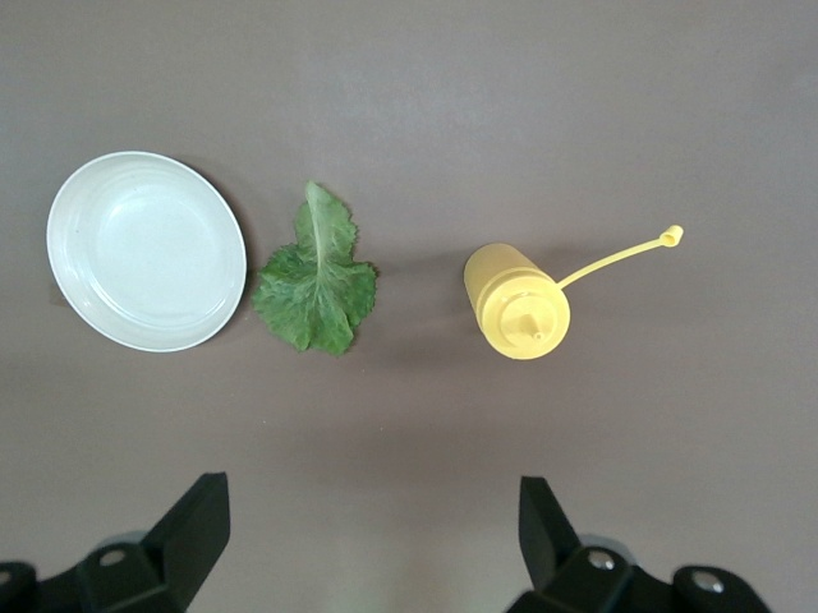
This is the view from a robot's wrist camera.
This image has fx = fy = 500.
> What's the grasp width for the lettuce leaf? Report lengths in centimeters.
11.1 cm
> What's the camera's distance to the lettuce leaf? Report lengths in centimeters.
49.1 cm
